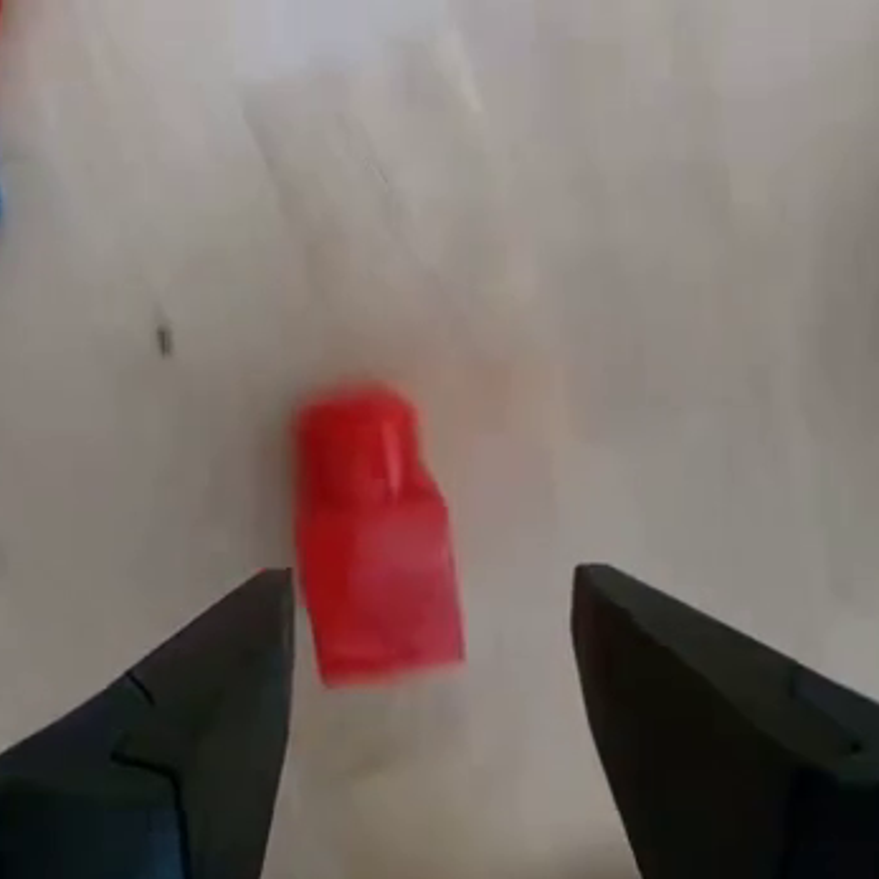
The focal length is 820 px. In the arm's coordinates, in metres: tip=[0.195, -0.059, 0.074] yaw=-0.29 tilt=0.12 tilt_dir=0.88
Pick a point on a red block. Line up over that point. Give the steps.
Red block: at (378, 538)
Spot straight below the gripper: (390, 485)
Error right in the image ≈ -0.002 m
Error up in the image ≈ -0.010 m
Image right, in the arm's axes = (cos(yaw), sin(yaw)) = (cos(-0.29), sin(-0.29)) = (0.958, -0.286)
Image up, in the arm's axes = (-sin(yaw), cos(yaw)) = (0.286, 0.958)
Move = error right · image right + error up · image up = -0.002 · (0.958, -0.286) + (-0.010) · (0.286, 0.958) = (-0.005, -0.009) m
New position = tip + move = (0.195, -0.059) + (-0.005, -0.009) = (0.190, -0.068) m
Distance to move = √((-0.005)² + (-0.009)²) = 0.010 m
Already lined up (within 0.02 m)? 0.010 < 0.02, so yes
